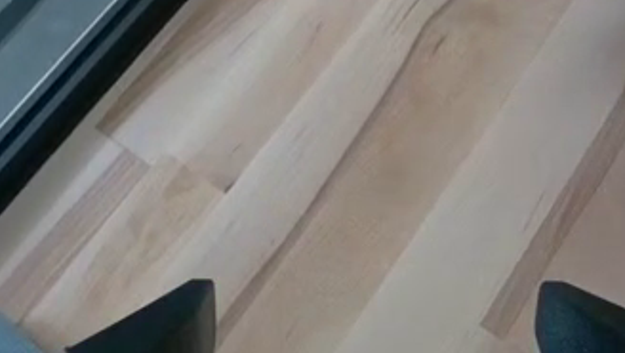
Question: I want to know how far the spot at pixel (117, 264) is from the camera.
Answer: about 29.8 cm

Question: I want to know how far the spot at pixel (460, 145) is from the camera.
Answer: about 29.3 cm

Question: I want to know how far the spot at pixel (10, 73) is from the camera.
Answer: about 170.0 cm

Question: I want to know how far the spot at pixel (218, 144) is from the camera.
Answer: about 31.7 cm

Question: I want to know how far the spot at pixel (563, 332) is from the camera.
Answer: about 9.5 cm

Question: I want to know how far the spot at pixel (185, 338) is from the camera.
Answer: about 8.7 cm

